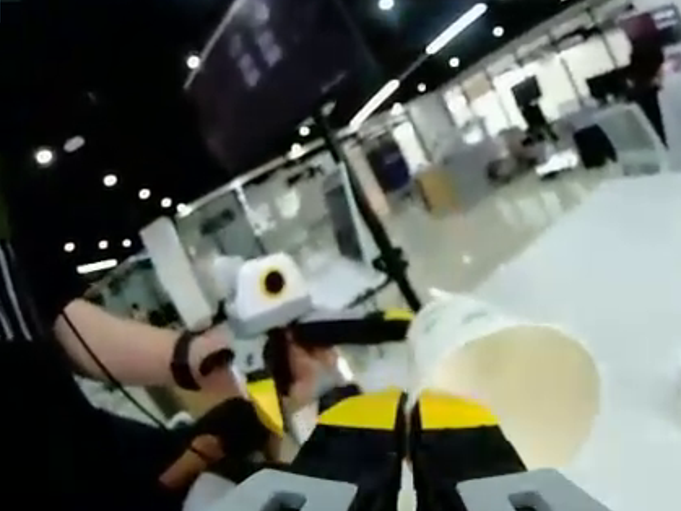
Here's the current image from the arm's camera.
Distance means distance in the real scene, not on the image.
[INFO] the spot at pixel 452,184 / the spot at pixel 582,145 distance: 2097 mm.
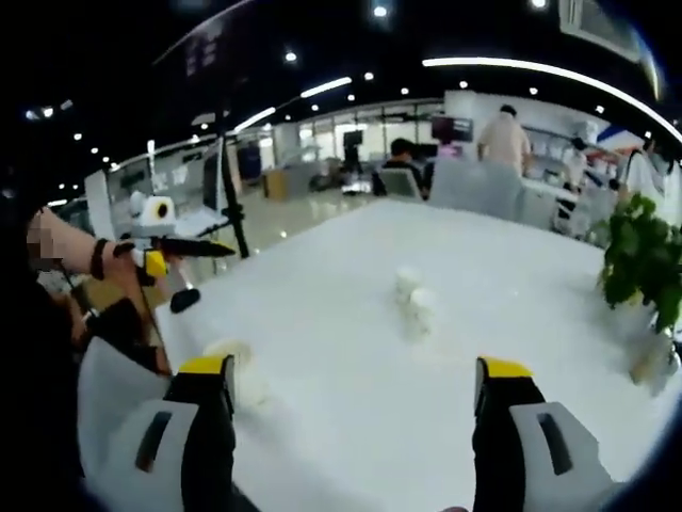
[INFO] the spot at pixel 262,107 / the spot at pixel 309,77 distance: 1690 mm.
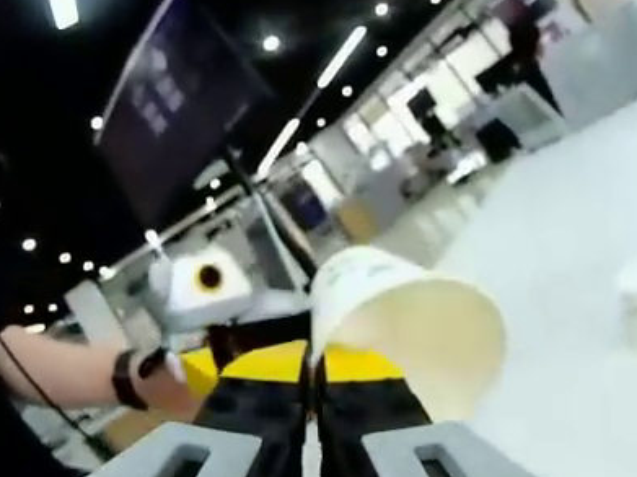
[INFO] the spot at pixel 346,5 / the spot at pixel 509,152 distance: 2721 mm.
